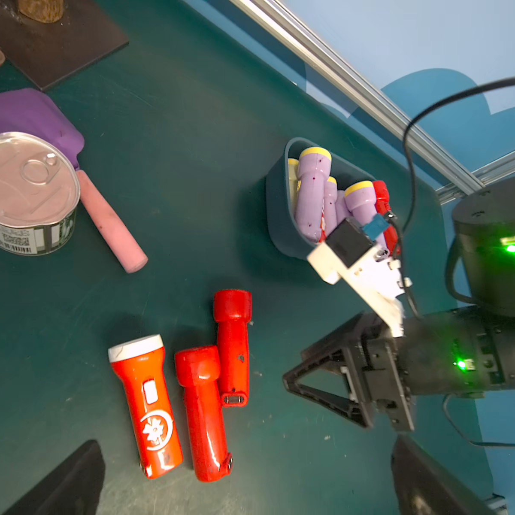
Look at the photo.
how far is the storage box near (279, 218) off the gripper centerline, left or right?
Options: left by 4.4 centimetres | right by 4.4 centimetres
=> right by 4.4 centimetres
What distance separates the storage box near (279, 218) from the camera?
Options: 18.8 centimetres | 39.2 centimetres
=> 39.2 centimetres
